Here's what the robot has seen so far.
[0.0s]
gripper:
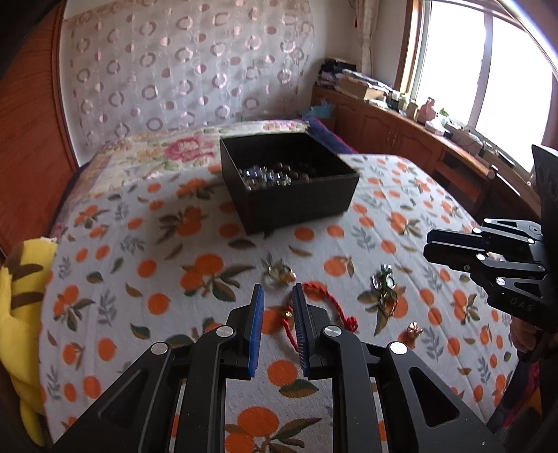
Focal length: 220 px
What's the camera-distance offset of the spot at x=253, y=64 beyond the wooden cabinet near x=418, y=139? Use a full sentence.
The distance from the camera to the spot at x=253, y=64 exceeds that to the wooden cabinet near x=418, y=139 by 0.407 m.
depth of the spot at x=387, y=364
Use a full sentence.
The range from the camera to the spot at x=387, y=364 is 0.059 m.
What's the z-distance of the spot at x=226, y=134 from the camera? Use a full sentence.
From the lens, the spot at x=226, y=134 is about 1.081 m away.
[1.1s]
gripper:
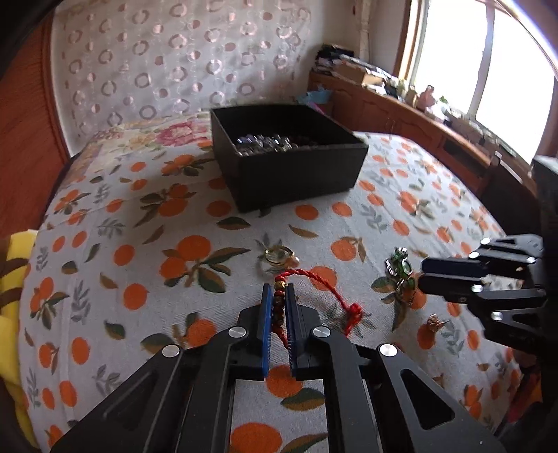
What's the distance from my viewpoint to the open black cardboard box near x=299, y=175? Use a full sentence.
The z-distance from the camera to the open black cardboard box near x=299, y=175 is 0.173 m.
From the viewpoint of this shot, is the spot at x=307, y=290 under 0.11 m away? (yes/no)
no
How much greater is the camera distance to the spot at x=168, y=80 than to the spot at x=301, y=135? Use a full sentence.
The depth of the spot at x=168, y=80 exceeds that of the spot at x=301, y=135 by 1.024 m.
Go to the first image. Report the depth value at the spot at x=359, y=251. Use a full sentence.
Seen from the camera, the spot at x=359, y=251 lies at a depth of 0.216 m.
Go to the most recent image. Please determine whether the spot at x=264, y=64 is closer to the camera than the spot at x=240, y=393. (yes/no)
no
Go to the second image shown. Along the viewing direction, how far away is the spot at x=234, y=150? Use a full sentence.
The distance between the lens and the spot at x=234, y=150 is 0.143 m.
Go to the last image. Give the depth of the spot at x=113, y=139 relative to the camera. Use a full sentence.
The spot at x=113, y=139 has a depth from the camera of 0.785 m.
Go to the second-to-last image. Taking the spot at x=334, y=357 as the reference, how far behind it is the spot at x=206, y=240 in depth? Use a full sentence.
How much farther the spot at x=206, y=240 is than the spot at x=334, y=357 from the camera: 0.138 m.
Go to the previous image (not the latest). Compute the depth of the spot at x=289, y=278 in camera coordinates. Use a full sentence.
The spot at x=289, y=278 appears at a camera distance of 0.185 m.
